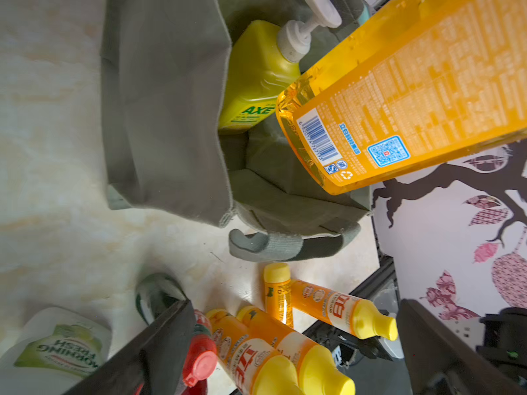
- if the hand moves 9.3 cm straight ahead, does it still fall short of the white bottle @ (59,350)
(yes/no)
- No.
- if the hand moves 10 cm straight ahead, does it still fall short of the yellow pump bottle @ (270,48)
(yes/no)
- Yes.
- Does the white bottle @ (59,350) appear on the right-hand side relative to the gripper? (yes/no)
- No.
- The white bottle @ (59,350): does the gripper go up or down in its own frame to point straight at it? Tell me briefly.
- Shift down.
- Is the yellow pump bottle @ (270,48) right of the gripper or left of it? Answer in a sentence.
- The lateral correction needed for the yellow pump bottle @ (270,48) is to the left.
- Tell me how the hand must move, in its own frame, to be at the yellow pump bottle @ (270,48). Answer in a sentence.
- Move the gripper 2.5 cm to the left, 10.8 cm up and 21.8 cm forward.
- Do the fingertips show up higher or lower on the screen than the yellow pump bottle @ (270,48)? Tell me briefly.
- The fingertips are lower in the camera image.
